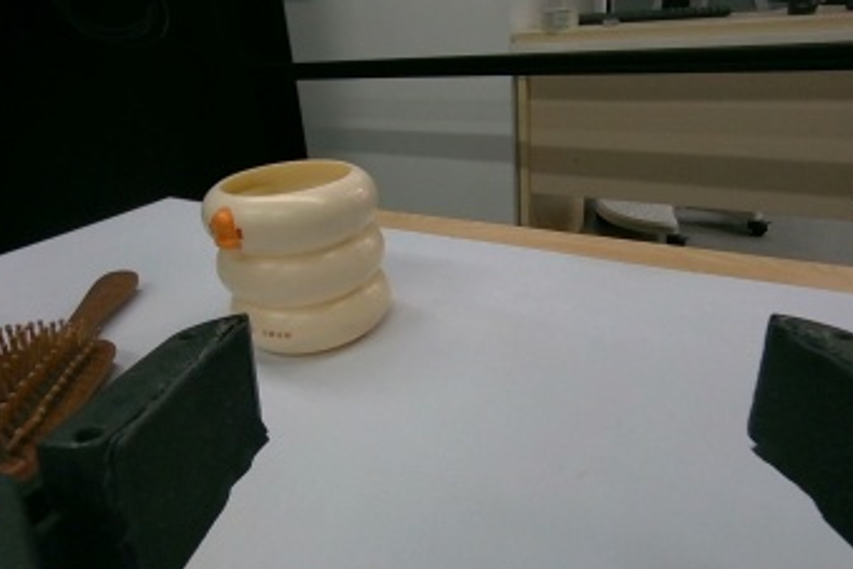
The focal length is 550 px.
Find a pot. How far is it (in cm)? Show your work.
Pixel: (300, 258)
Opposite edges: (217, 270), (384, 245)
Size in pixels = √((384 − 217)² + (270 − 245)²) = 169 px
True size ≈ 9.7 cm
Distance = focal length × true size ÷ size in pixels = 550 × 9.7 ÷ 169 = 31.6 cm
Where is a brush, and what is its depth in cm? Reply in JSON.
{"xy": [8, 378], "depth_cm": 27.3}
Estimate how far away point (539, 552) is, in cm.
19.9
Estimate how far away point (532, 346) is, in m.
0.323
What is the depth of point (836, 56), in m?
0.862
